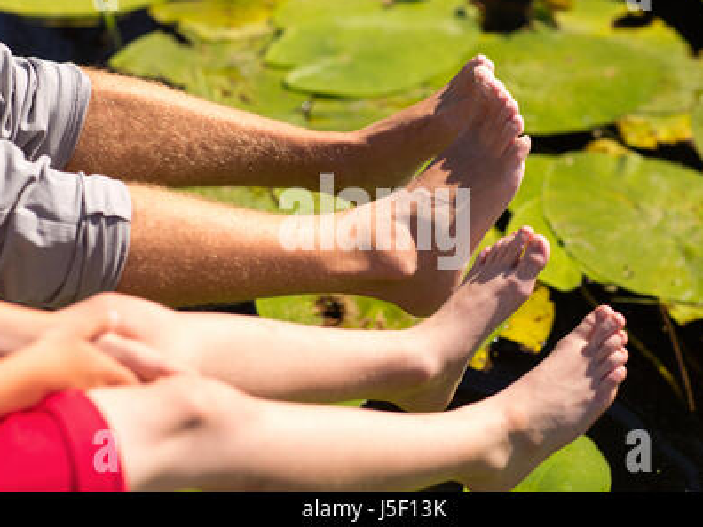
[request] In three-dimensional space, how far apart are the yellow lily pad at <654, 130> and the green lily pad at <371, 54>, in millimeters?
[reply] Best guess: 371 millimeters.
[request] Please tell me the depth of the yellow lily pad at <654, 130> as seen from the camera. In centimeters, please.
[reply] The yellow lily pad at <654, 130> sits about 161.3 centimeters away.
